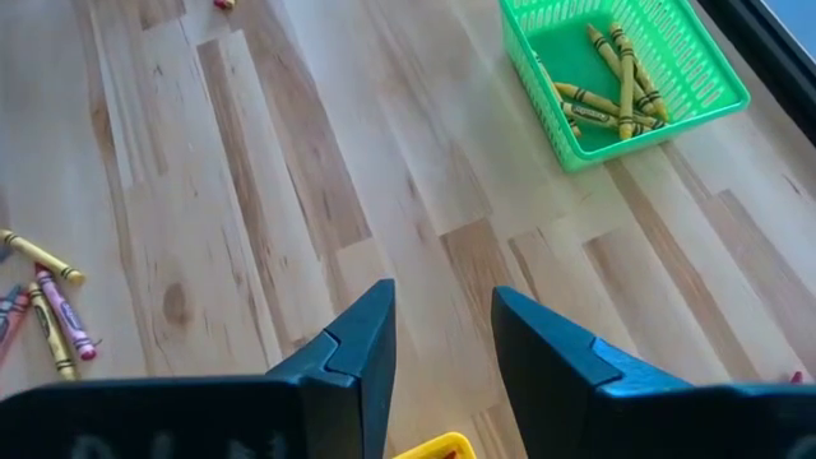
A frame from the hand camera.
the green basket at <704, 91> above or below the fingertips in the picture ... above
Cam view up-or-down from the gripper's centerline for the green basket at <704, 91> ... up
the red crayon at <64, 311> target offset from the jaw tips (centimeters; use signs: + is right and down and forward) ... -27, 11, 16
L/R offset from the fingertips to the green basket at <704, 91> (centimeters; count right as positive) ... 18
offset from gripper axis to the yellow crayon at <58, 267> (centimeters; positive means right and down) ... -28, 8
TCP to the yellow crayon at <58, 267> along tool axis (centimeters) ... 18
